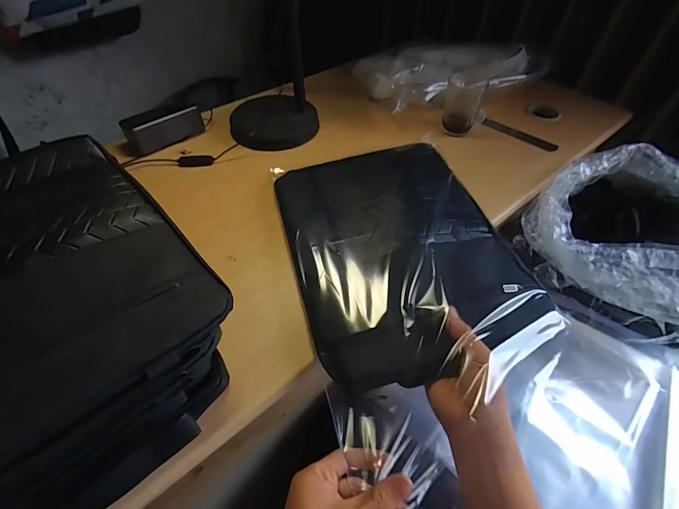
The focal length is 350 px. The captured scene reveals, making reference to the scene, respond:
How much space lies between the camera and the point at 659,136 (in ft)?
2.95

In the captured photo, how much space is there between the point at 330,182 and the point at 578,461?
0.50m

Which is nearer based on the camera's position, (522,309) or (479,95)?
(522,309)

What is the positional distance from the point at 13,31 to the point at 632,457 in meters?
1.30

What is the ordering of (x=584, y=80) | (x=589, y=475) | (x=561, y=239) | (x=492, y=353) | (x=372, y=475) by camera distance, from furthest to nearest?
(x=584, y=80) → (x=561, y=239) → (x=589, y=475) → (x=492, y=353) → (x=372, y=475)

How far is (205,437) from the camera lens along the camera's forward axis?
0.33 meters

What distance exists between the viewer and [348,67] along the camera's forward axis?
0.85 m

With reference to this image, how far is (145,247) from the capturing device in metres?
0.34

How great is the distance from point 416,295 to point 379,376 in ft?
0.31

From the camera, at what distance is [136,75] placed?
1060 millimetres

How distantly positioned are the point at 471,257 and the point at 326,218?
0.646ft

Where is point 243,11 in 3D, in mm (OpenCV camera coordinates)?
(-339, -860, 1230)

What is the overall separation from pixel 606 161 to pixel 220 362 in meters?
0.69

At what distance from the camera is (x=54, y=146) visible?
1.370ft

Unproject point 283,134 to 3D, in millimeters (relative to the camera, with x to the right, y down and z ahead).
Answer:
(-104, -222, 642)

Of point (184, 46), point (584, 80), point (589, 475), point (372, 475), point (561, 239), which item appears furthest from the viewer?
point (184, 46)

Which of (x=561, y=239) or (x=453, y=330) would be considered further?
(x=561, y=239)

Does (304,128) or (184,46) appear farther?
(184,46)

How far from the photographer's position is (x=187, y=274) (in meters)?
0.32

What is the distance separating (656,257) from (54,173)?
0.79 m

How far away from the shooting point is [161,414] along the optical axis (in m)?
0.31

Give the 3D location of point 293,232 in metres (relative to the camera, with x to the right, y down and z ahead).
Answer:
(-0.062, -0.030, 0.472)

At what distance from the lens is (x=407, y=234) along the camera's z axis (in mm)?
448
